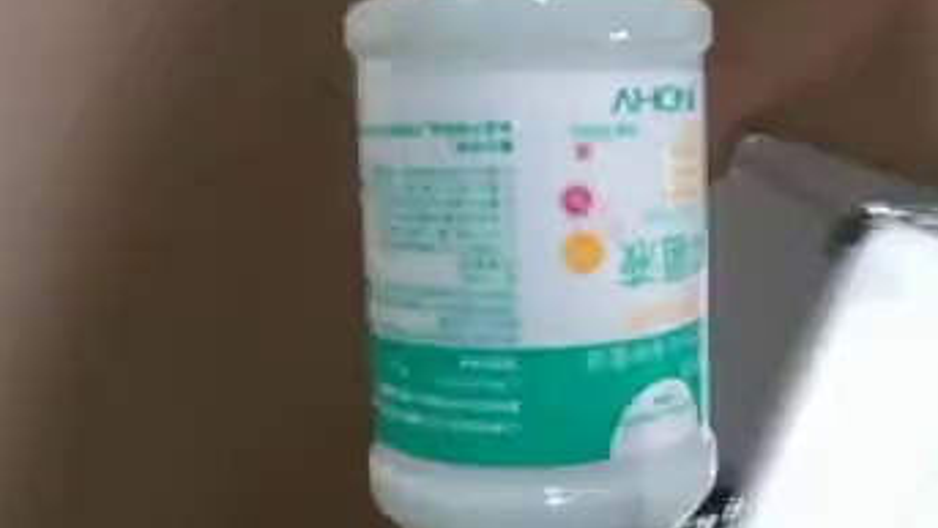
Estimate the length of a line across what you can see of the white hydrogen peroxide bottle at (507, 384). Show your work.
Real size ≈ 4.2 cm
Opposite edges: (372, 385), (706, 383)
Size in the image = √((706 - 372)² + (385 - 383)²) = 334 px
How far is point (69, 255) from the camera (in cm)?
37.4
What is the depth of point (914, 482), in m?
0.364
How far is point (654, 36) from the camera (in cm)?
12.3
